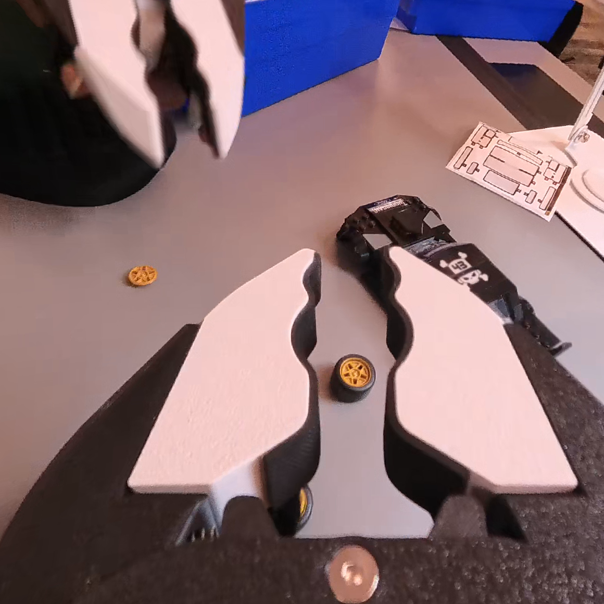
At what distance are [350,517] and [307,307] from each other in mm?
144

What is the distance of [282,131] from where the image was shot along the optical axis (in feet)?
1.266

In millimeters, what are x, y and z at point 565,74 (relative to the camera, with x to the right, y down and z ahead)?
(394, -339, 560)

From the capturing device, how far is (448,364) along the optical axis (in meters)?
0.082

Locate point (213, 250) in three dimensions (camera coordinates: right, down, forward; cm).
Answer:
(-5.7, -3.7, 29.3)

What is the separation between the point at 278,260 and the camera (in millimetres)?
294

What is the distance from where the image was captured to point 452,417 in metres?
0.071

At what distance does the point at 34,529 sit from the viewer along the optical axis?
2.54 inches

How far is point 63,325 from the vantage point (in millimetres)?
250

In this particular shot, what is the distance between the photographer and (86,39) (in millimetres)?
187

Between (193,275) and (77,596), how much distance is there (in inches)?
9.12

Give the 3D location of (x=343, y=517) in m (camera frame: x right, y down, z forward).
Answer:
(0.022, 0.101, 0.203)

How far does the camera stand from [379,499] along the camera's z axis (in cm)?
20.9

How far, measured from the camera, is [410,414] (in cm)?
7.3

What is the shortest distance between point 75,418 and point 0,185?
0.177 metres
